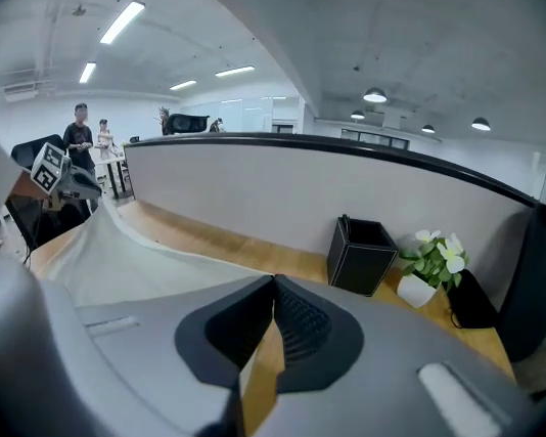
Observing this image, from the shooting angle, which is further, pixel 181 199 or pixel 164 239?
pixel 181 199

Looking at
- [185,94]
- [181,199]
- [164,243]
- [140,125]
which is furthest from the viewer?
[185,94]

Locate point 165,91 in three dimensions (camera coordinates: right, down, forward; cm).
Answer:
(-404.8, -452.6, 389.0)

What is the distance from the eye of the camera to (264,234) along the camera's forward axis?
1.290 feet

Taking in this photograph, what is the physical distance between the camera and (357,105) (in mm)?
4244

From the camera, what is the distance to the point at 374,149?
229 millimetres

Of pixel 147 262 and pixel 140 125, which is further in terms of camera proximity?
pixel 140 125

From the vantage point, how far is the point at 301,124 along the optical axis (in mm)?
4029

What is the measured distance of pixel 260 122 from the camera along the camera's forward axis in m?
4.409

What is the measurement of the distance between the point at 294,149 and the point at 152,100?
22.047ft

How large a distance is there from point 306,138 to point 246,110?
5355 mm

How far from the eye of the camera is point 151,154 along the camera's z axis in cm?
41.9

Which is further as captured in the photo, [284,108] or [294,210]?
[284,108]

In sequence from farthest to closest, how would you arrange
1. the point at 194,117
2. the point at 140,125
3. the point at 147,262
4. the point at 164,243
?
the point at 140,125 > the point at 194,117 > the point at 164,243 > the point at 147,262

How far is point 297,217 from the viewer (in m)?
0.338

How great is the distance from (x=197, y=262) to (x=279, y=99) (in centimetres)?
520.9

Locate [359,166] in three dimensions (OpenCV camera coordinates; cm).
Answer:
(15.7, -9.2, 24.7)

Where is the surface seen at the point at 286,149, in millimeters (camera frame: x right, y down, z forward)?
(27, -132, 279)

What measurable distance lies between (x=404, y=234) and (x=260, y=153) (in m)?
0.351

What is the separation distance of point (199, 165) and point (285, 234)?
0.927ft

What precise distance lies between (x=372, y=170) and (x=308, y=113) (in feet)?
17.902

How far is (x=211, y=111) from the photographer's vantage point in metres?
4.614

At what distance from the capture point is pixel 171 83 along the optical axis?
12.408 feet
